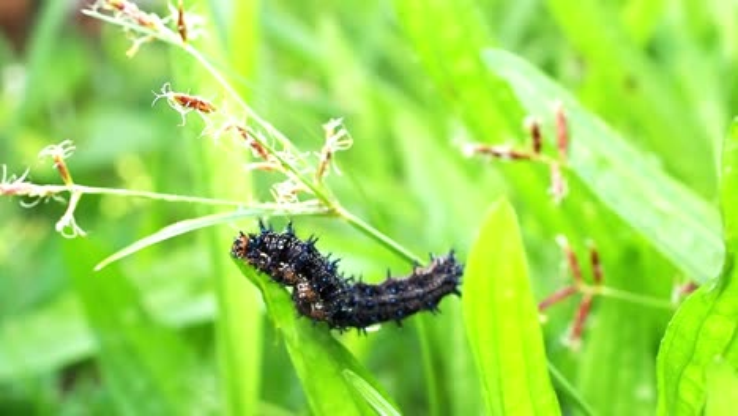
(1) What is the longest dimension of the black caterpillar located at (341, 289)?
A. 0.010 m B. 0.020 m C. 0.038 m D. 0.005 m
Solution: C
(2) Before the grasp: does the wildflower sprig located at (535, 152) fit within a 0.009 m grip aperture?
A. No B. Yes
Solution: A
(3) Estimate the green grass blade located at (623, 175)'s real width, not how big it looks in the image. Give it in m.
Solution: 0.012 m.
